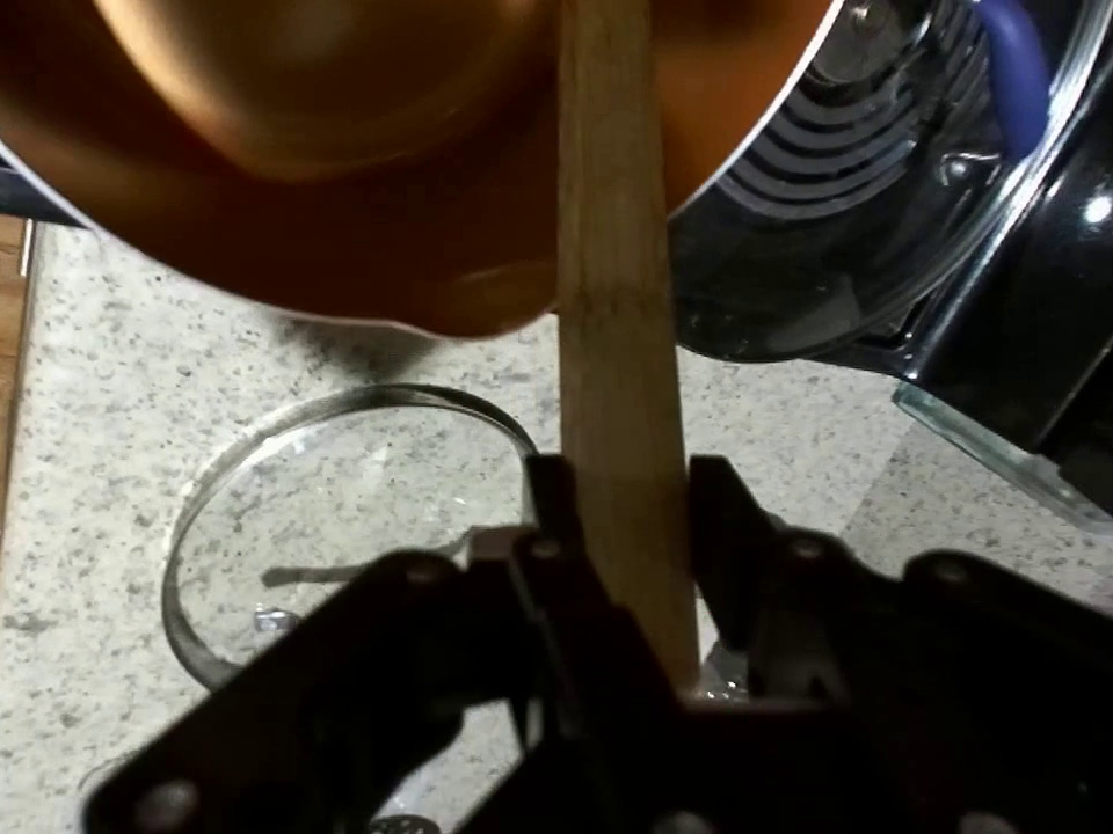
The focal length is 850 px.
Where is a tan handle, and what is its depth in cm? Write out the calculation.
Pixel: (619, 374)
Edges: (560, 348), (673, 339)
Apparent size = √((673 - 560)² + (348 - 339)²) = 113 px
True size ≈ 2.3 cm
Distance = focal length · true size / apparent size = 850 · 2.3 / 113 = 17.3 cm
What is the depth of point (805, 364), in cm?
57.3
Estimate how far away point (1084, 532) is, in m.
0.548
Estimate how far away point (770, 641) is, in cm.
12.7
